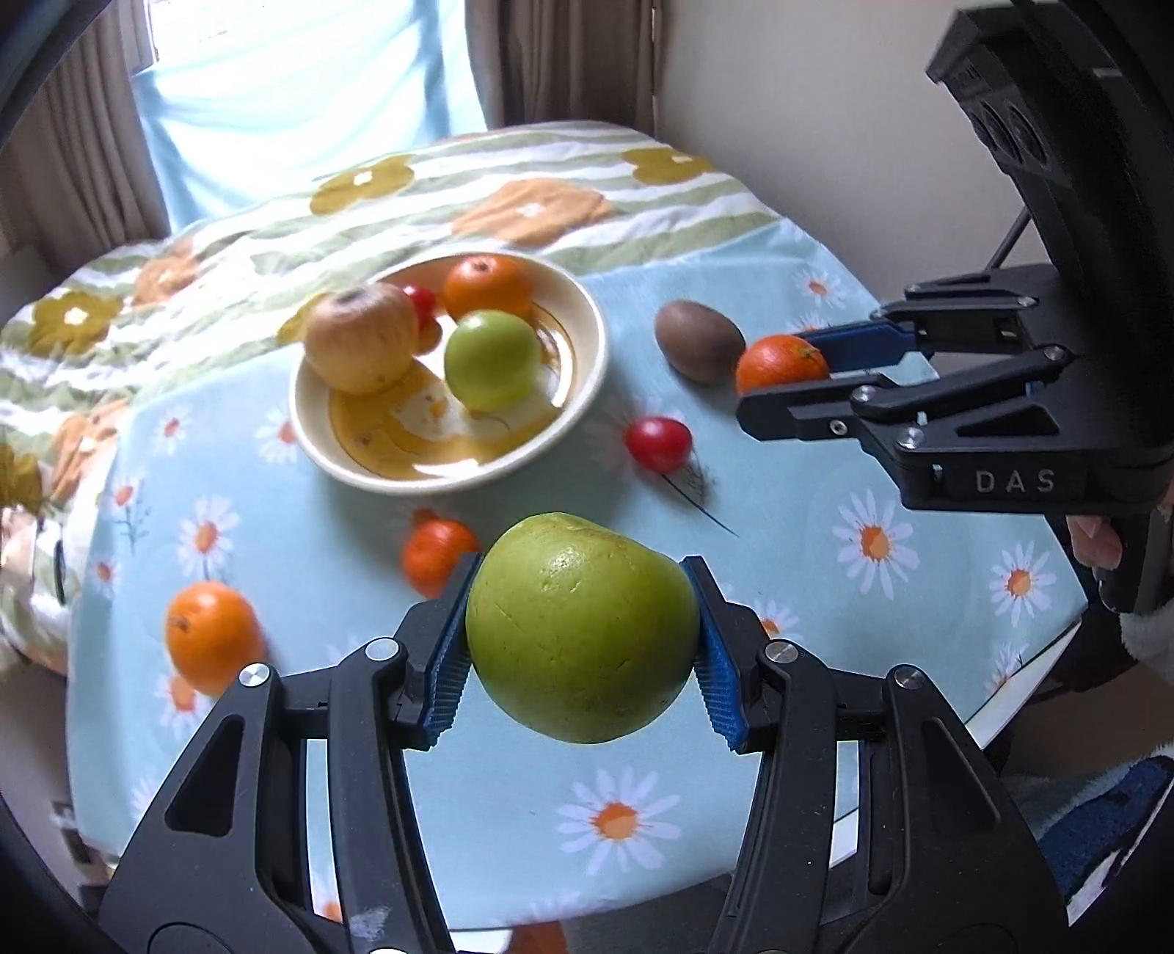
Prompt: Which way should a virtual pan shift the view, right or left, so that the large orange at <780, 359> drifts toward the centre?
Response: right

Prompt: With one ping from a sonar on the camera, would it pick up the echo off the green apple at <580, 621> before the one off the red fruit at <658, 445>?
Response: yes

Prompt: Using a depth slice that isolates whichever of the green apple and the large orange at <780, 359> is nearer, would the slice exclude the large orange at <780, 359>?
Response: yes

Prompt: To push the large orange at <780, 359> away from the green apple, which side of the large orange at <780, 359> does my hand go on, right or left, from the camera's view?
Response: left

